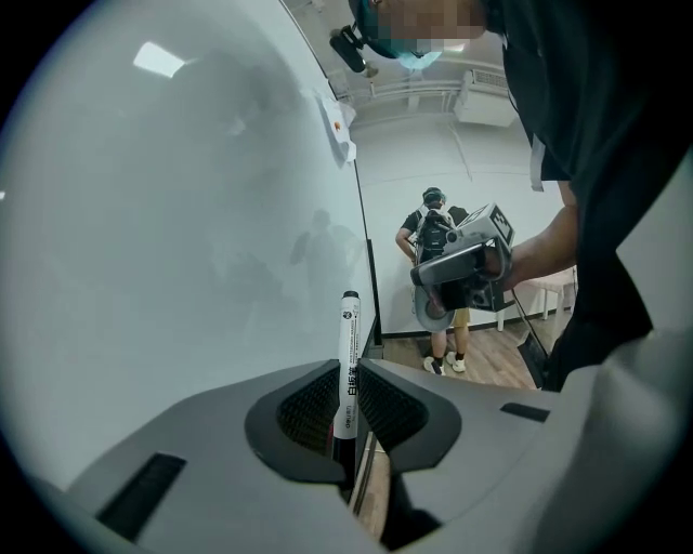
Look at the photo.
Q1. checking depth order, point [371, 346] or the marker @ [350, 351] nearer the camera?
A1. marker @ [350, 351]

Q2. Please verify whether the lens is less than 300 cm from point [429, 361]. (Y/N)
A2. Y

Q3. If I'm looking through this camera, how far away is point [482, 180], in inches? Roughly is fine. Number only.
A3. 63

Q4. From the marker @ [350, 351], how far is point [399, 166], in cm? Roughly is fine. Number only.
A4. 239

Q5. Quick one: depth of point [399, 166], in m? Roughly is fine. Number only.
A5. 1.83

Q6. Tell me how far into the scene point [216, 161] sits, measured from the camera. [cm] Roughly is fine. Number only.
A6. 6

